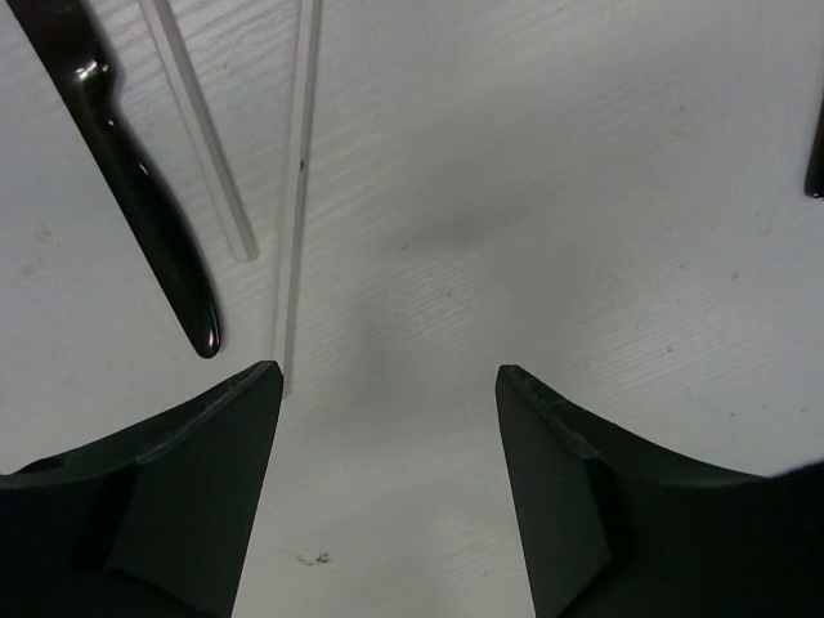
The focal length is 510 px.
[request] Camera's-eye view: which sideways move, left or right, would risk hitting the white chopstick at (178, 83)?
[reply] left
[request] In the camera image, if the gripper moves a little to the left, is it moving away from or toward the black knife at (61, 31)?
[reply] toward
[request] Is more or less of the black knife at (61, 31) found on the photo's right half than on its left half?
[reply] less
